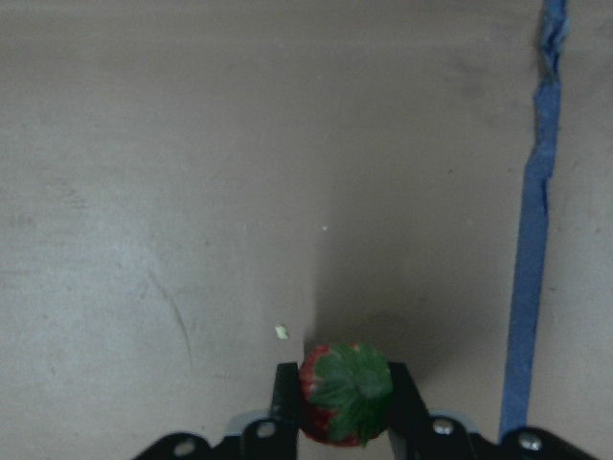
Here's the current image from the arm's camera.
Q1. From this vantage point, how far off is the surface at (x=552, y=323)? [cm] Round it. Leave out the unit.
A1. 16

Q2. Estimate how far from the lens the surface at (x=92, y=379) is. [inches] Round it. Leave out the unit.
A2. 7

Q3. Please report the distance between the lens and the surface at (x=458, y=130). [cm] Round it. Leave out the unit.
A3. 15

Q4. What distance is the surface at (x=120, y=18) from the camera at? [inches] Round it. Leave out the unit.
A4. 6

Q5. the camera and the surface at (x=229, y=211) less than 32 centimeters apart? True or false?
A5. True

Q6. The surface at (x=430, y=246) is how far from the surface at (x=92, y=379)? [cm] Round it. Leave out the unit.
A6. 13

